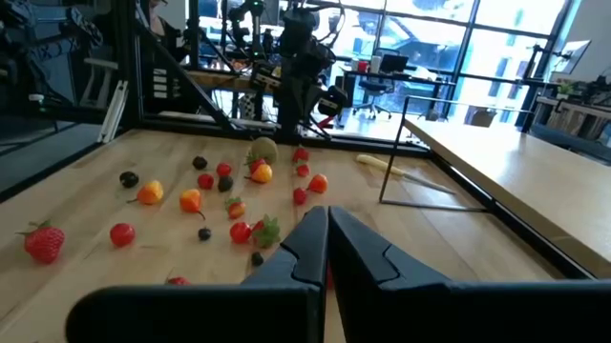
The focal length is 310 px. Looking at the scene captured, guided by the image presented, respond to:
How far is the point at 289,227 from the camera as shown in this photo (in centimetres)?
42.1

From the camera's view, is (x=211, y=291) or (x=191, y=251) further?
(x=191, y=251)

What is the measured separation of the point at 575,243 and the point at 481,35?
14.430 feet

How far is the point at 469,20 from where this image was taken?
3646mm

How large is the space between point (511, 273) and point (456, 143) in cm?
17.9

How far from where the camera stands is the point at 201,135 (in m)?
0.73

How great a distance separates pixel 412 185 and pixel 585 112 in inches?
145.11

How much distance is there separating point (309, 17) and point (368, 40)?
339.2cm

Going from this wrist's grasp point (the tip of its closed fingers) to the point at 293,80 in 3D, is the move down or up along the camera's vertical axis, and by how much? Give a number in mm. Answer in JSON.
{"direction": "up", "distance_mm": 185}

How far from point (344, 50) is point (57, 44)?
330.9 centimetres

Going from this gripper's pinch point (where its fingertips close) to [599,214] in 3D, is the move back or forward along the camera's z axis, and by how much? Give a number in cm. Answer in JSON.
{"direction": "forward", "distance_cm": 11.1}

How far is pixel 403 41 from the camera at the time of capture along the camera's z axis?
12.078 feet

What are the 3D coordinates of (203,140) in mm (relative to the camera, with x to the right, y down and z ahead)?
(-224, -71, 707)

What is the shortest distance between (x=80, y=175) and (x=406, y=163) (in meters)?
0.64

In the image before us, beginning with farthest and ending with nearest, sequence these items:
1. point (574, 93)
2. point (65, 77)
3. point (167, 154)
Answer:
point (574, 93) > point (65, 77) > point (167, 154)

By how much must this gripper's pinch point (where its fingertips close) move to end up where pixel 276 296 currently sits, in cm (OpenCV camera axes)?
(-1.4, -0.4, -7.4)

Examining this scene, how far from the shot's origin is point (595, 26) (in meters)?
3.32

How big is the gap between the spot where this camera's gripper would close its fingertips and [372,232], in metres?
0.03

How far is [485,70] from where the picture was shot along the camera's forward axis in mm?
3873

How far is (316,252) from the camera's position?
2.84 inches

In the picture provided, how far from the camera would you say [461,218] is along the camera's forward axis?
0.51 m

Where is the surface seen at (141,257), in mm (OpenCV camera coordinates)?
(-172, 92, 331)

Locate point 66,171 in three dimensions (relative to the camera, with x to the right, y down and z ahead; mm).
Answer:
(-375, -1, 490)

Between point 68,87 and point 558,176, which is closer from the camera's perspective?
point 558,176

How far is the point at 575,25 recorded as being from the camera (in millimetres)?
3482

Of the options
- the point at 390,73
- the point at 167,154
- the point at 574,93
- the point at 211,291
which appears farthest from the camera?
the point at 574,93

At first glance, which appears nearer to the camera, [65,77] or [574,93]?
[65,77]
